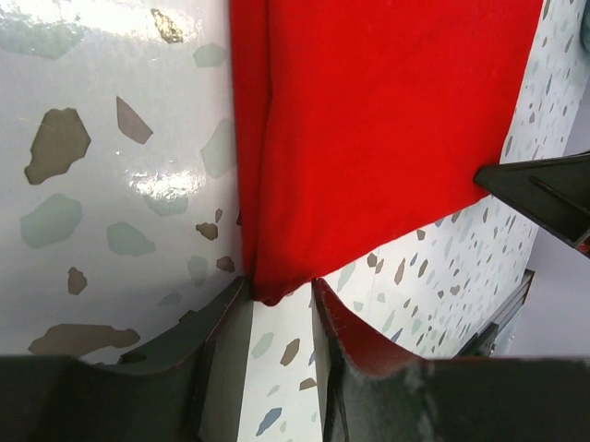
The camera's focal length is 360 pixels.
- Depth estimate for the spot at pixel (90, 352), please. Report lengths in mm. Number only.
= 114
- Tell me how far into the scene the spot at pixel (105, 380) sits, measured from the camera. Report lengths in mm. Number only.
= 40
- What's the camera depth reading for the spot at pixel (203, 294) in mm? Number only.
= 138
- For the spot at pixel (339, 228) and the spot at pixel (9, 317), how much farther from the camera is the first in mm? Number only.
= 78
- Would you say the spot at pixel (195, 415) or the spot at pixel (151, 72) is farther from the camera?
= spot at pixel (151, 72)
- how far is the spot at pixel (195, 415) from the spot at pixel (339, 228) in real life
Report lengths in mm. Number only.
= 120
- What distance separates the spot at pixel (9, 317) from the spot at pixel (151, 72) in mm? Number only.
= 76
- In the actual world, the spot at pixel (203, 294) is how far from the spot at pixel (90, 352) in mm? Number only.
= 41
